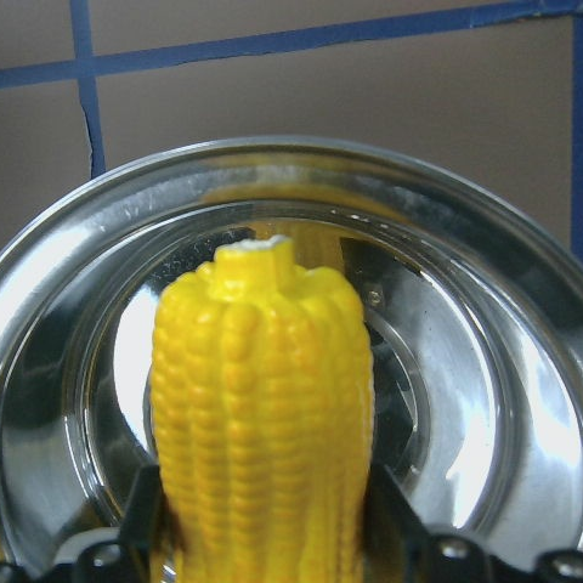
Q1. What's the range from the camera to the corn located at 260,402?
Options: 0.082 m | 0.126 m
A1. 0.126 m

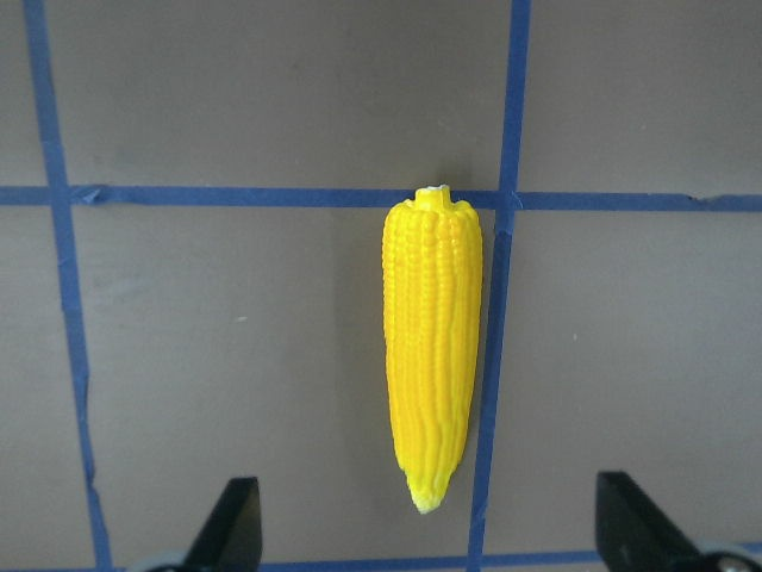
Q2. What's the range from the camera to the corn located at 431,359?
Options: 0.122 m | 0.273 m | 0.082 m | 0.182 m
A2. 0.273 m

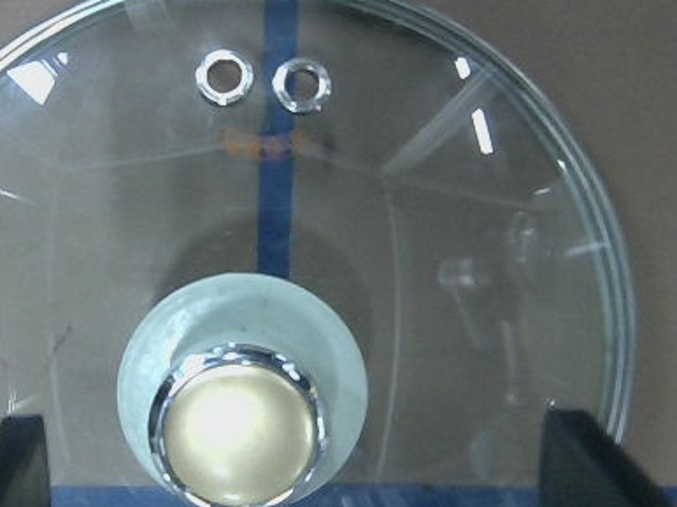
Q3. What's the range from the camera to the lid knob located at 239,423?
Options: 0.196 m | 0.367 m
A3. 0.196 m

